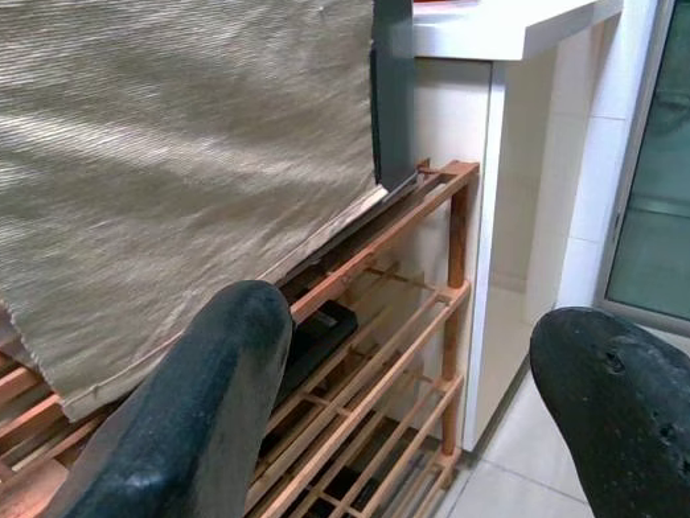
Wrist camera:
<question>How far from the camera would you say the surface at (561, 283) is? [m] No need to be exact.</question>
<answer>1.15</answer>
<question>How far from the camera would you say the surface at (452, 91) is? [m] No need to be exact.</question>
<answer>0.64</answer>
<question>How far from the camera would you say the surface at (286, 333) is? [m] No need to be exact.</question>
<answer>0.10</answer>
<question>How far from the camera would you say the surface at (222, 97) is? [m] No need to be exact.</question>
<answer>0.32</answer>
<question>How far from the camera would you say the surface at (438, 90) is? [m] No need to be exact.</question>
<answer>0.65</answer>
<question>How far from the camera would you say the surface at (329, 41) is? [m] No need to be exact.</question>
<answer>0.39</answer>
